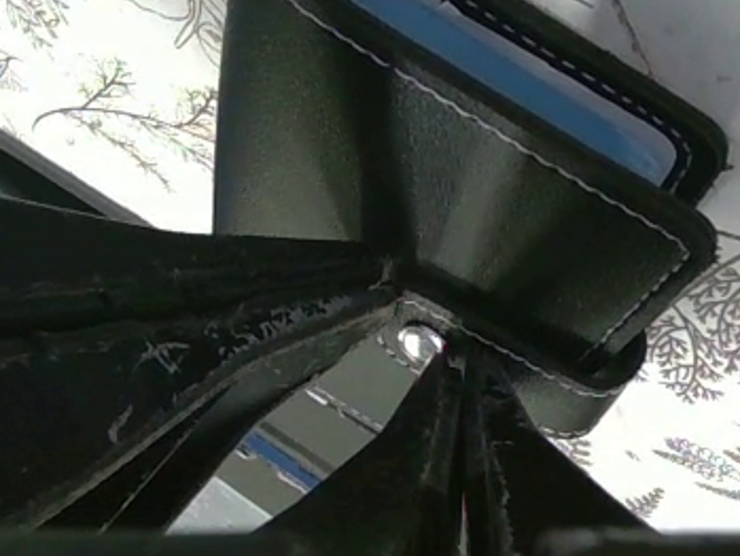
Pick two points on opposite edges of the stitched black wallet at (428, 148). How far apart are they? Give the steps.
Physical size: about 7.1 cm
Edge pixels: (227, 28), (677, 296)
Size in the image = sqrt((677 - 227)^2 + (296 - 28)^2) = 524 px
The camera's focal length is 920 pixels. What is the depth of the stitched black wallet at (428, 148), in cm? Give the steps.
Distance = focal length * physical size / size in the image = 920 * 7.1 / 524 = 12.5 cm
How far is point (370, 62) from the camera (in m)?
0.12
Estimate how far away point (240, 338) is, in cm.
11.3
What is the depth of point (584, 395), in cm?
14.0
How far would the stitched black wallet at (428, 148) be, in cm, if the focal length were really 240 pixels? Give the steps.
Distance = focal length * physical size / size in the image = 240 * 7.1 / 524 = 3.3 cm
